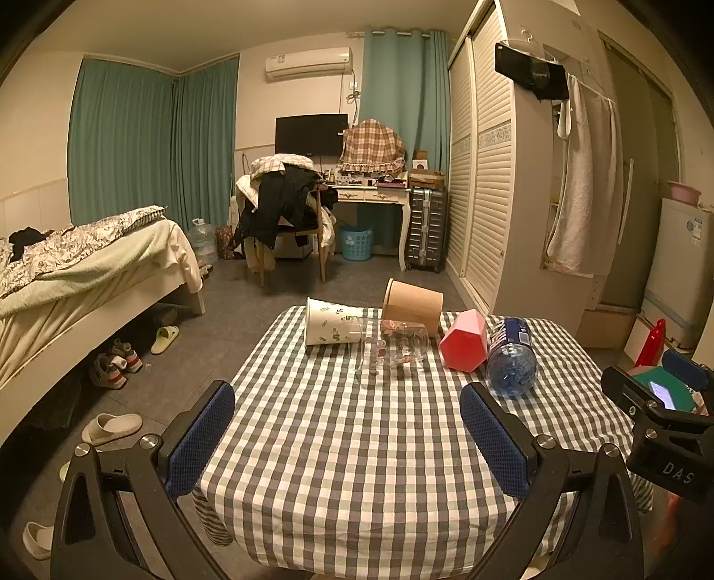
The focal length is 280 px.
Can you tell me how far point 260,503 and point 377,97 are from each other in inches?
112.95

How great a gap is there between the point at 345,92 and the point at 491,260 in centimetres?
212.4

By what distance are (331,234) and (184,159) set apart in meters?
2.44

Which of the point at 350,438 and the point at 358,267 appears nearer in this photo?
the point at 350,438

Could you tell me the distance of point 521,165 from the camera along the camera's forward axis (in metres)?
0.87

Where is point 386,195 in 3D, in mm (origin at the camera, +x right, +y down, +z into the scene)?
(315, -882, 2056)

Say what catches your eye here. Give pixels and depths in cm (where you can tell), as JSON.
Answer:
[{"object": "clear glass", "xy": [392, 346]}, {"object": "blue plastic bottle", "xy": [511, 357], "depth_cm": 28.2}, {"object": "red hexagonal cup", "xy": [464, 346], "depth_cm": 33.4}, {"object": "bed", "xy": [80, 268]}, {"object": "checked table", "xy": [357, 446], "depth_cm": 24.4}, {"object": "tan cup", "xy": [413, 306], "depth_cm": 39.0}]

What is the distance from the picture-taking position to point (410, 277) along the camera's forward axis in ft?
6.98

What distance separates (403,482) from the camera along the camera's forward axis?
0.20 meters

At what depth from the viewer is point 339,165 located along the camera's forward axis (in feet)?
7.39

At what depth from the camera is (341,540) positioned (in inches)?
6.39

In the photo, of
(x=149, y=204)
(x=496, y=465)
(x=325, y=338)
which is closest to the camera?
(x=496, y=465)

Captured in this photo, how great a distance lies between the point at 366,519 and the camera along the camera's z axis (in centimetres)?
17.3

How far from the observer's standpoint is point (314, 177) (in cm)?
152.6

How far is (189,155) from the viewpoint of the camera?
102.08 inches

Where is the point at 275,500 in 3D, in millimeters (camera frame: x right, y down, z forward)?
(-61, 166, 185)

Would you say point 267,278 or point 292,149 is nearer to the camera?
point 267,278

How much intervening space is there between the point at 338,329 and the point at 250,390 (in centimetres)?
14.6
